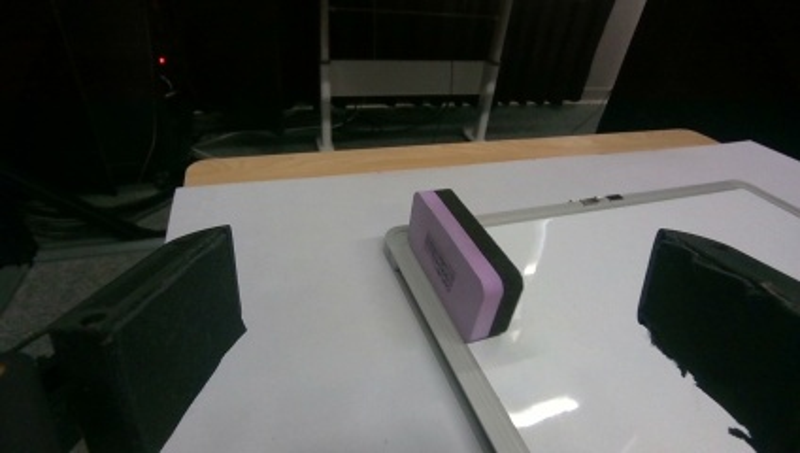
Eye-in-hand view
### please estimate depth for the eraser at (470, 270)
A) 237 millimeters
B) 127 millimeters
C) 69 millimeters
A) 237 millimeters

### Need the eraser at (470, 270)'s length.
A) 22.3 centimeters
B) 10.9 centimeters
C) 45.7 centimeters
B) 10.9 centimeters

